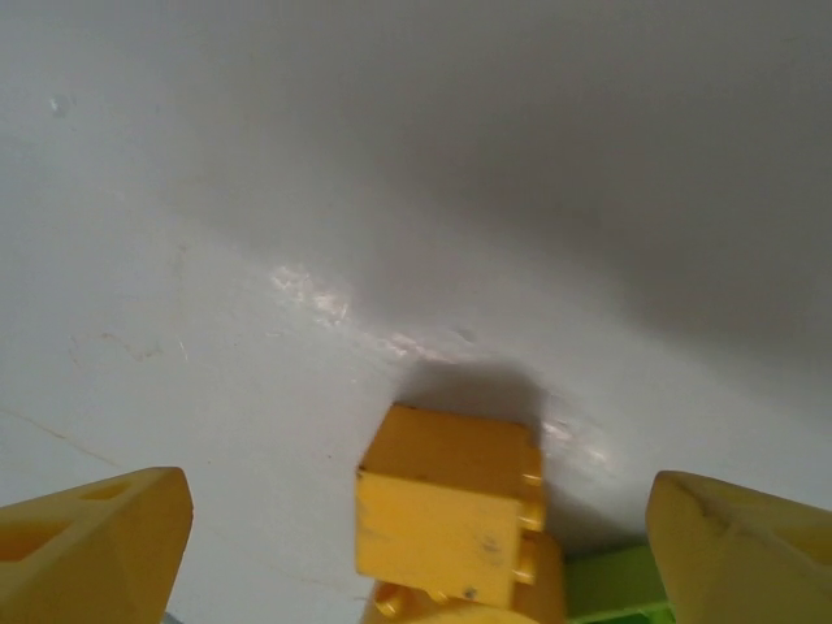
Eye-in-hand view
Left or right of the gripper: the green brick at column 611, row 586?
right
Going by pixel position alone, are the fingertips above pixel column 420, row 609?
yes
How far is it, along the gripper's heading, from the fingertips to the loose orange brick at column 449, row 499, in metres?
~0.014 metres
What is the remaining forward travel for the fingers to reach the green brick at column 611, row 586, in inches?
~0.7 inches
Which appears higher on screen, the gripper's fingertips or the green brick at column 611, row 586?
the gripper's fingertips
